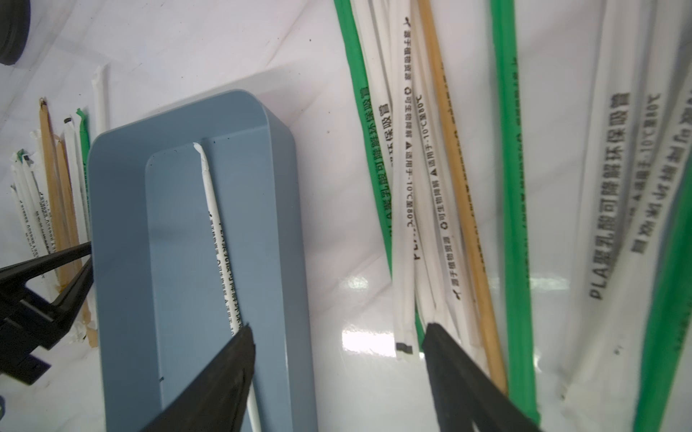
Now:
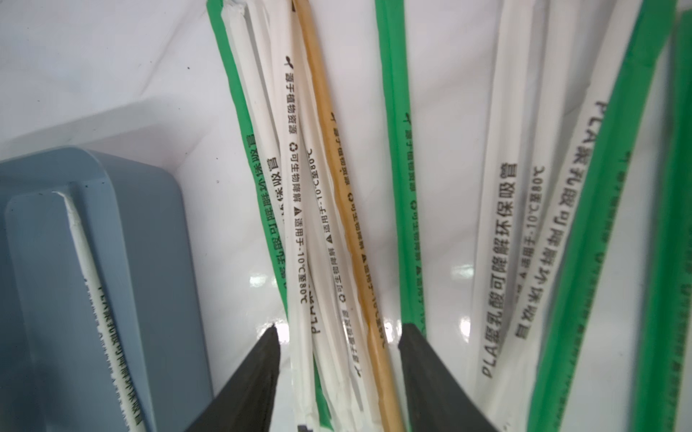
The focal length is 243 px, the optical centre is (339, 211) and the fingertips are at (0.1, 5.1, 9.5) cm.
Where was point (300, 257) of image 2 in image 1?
[408, 186]
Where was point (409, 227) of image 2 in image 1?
[514, 158]
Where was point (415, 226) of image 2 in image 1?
[521, 157]
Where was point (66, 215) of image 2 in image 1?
[200, 162]
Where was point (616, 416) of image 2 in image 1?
out of view
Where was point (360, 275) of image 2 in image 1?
[463, 204]
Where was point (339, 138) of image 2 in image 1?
[447, 84]
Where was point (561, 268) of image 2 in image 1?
[682, 187]
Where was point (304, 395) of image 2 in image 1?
[404, 313]
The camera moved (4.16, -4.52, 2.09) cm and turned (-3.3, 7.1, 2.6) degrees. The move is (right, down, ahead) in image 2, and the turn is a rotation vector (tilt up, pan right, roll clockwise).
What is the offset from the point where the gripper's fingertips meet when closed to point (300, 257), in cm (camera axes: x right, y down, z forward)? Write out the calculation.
In image 1: (408, 186)
Lens distortion: small
With the camera's turn undone = (408, 186) rotated by (3.3, -7.1, -2.6) degrees = (375, 170)
Parallax in y = 170 − 257 = -87 px
Pixels from centre = 170 − 211 = -41 px
Depth = (focal length × move down − pixels from centre × move ahead) / parallax = (243 × (-4.52) − (-41) × 2.09) / (-87) = (-1098.36 − (-85.69)) / (-87) = -1012.67 / (-87) = 11.6 cm
Right of the camera = (x − centre x) × depth / focal length = (300 − 339) × 11.6 / 243 = -1.9 cm
Down from the camera = (y − centre y) × depth / focal length = (257 − 211) × 11.6 / 243 = 2.2 cm
Offset = (right, down, depth) − fingertips = (-1.9, 2.2, 11.6) − (0.1, 5.1, 9.5) = (-2.0, -2.9, 2.1) cm
Would the fingertips close on that exact spot? no
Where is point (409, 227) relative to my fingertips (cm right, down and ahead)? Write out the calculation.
In image 1: (514, 158)
Lens distortion: small
With the camera's turn undone = (514, 158) rotated by (3.3, -7.1, -2.6) degrees = (471, 141)
Parallax in y = 141 − 227 = -86 px
Pixels from centre = 141 − 211 = -70 px
Depth = (focal length × move down − pixels from centre × move ahead) / parallax = (243 × (-4.52) − (-70) × 2.09) / (-86) = (-1098.36 − (-146.3)) / (-86) = -952.06 / (-86) = 11.1 cm
Right of the camera = (x − centre x) × depth / focal length = (409 − 339) × 11.1 / 243 = 3.2 cm
Down from the camera = (y − centre y) × depth / focal length = (227 − 211) × 11.1 / 243 = 0.7 cm
Offset = (right, down, depth) − fingertips = (3.2, 0.7, 11.1) − (0.1, 5.1, 9.5) = (3.1, -4.4, 1.6) cm
Would the fingertips close on that exact spot? no
